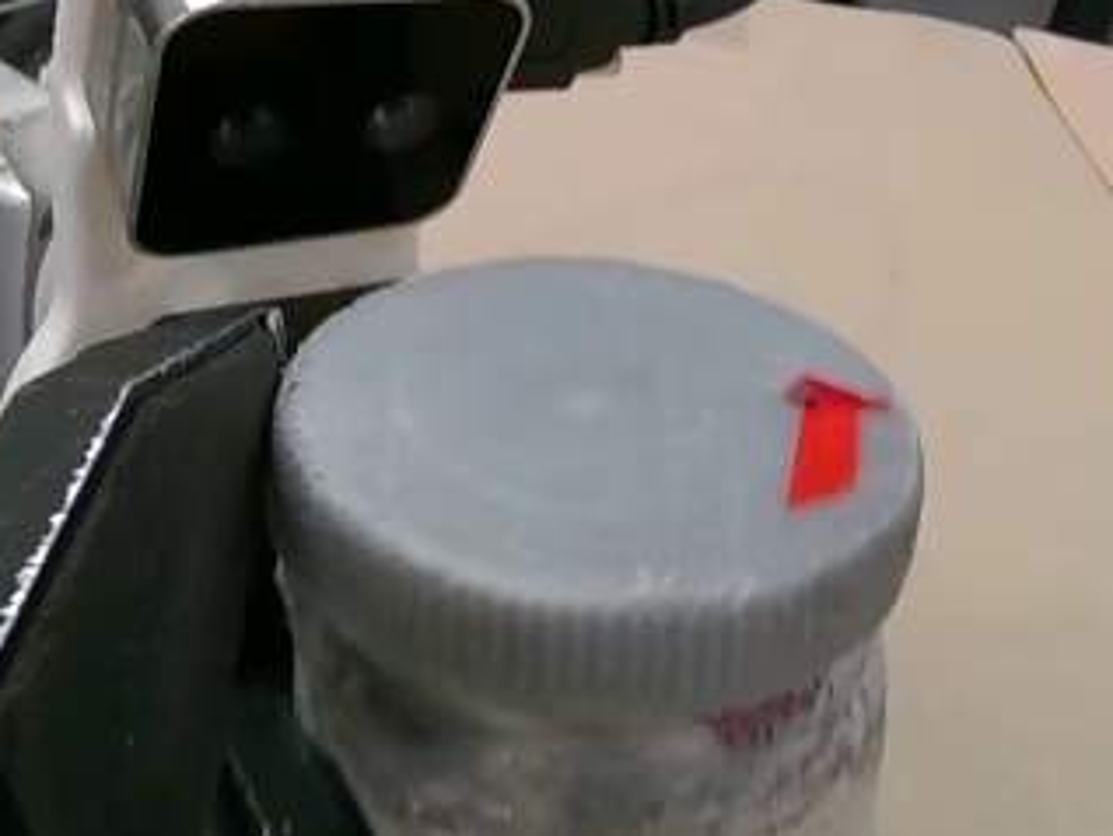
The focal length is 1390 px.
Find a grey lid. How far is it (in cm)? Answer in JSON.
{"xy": [533, 459], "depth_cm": 8.9}
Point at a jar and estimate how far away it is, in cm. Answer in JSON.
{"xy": [586, 624], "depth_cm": 8.0}
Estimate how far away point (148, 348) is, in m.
0.081
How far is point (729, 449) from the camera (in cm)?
9.2
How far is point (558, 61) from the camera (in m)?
0.187
